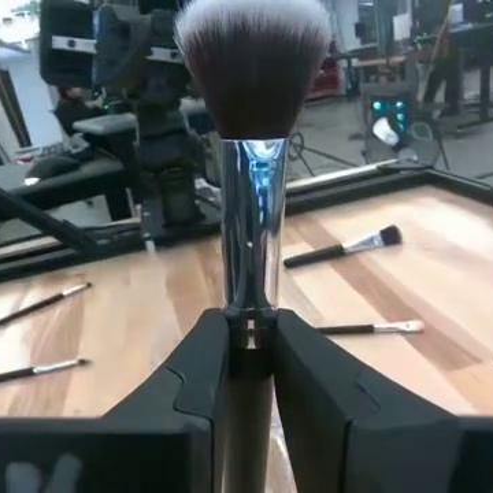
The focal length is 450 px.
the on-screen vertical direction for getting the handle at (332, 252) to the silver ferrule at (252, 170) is up
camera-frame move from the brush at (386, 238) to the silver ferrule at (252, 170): 188 millimetres to the left, 5 millimetres up and 398 millimetres back
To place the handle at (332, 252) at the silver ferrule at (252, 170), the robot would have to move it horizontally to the left in the image.
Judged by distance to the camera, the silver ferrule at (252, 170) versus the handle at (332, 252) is closer.
